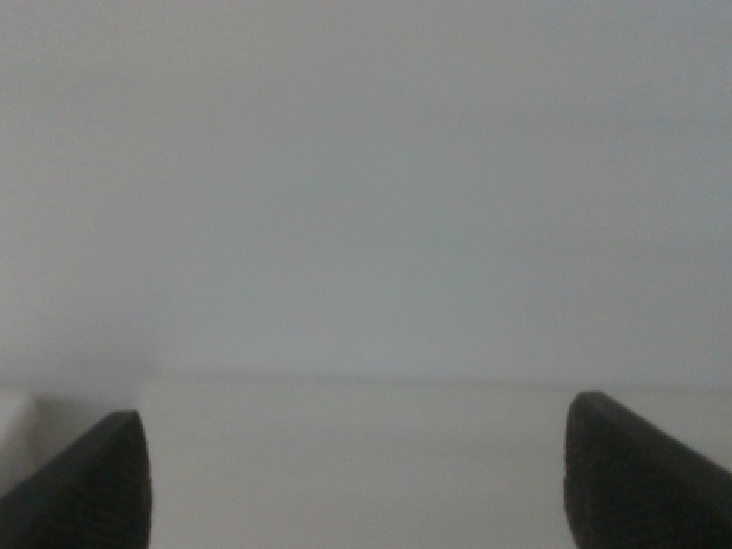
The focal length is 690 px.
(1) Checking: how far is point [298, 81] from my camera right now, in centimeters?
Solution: 53.6 cm
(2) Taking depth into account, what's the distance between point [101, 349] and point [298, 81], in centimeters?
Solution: 31.9 cm
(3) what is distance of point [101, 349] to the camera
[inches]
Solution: 25.6 in
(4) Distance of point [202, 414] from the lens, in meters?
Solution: 0.623 m
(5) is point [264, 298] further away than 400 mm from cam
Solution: yes
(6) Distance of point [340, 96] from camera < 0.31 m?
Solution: no
